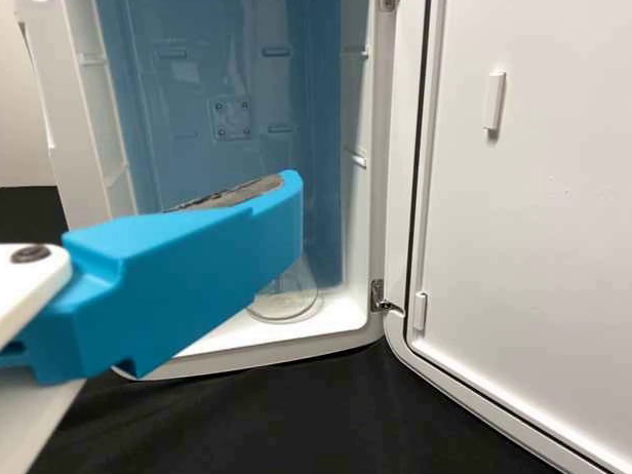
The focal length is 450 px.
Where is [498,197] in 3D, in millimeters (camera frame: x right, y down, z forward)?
(120, -26, 298)

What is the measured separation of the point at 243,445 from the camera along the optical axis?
13.57 inches

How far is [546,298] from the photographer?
28.7cm

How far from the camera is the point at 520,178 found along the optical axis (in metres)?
0.282

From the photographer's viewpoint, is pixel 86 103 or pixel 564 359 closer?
pixel 564 359

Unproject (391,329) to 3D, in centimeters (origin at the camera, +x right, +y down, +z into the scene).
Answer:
(7.0, 8.6, 41.2)

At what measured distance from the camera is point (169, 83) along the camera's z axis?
49.6 cm

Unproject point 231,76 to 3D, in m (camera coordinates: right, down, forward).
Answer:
(-0.095, -0.181, 0.508)

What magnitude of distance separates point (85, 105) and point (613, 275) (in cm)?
35.9

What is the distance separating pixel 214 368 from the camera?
16.40 inches

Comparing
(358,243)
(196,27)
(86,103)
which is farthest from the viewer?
(196,27)

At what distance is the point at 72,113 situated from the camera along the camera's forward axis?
32.6 centimetres

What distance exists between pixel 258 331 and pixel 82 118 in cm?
23.6

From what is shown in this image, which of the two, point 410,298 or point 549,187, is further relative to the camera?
point 410,298

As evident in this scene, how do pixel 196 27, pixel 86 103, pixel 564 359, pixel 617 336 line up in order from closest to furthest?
pixel 617 336 < pixel 564 359 < pixel 86 103 < pixel 196 27

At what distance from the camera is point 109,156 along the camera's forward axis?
14.41 inches

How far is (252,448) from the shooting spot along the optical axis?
0.341 meters

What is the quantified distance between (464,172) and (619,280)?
0.114 m

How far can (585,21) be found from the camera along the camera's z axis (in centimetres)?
23.4

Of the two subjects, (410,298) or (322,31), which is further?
(322,31)

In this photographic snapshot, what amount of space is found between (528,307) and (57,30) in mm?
368

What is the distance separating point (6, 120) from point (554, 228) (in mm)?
1125

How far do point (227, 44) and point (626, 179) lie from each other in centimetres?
40.7
